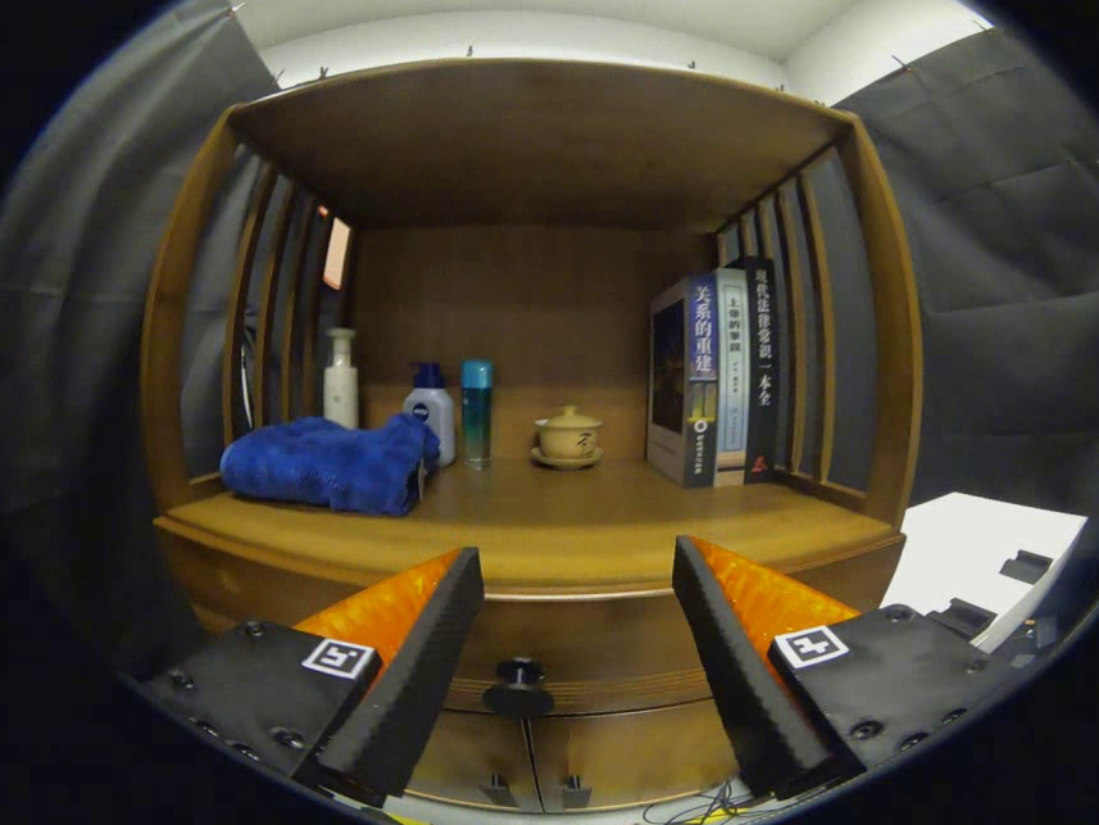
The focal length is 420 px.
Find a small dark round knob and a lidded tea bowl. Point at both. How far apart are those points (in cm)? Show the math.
Small dark round knob: pixel (518, 676), depth ≈ 19.3 cm
Lidded tea bowl: pixel (568, 434), depth ≈ 48.0 cm
Difference in the image plane ≈ 14.0 cm
Depth difference = 48.0 - 19.3 = 28.7 cm
Distance = sqrt(difference in the image plane^2 + depth difference^2) = sqrt(14.0^2 + 28.7^2) = 31.9 cm
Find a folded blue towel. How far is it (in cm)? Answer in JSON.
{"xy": [330, 463], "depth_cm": 26.9}
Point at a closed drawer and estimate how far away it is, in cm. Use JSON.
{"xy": [576, 647], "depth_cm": 20.0}
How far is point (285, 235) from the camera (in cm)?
34.0
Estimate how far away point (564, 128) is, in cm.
31.4
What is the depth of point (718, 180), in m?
0.401
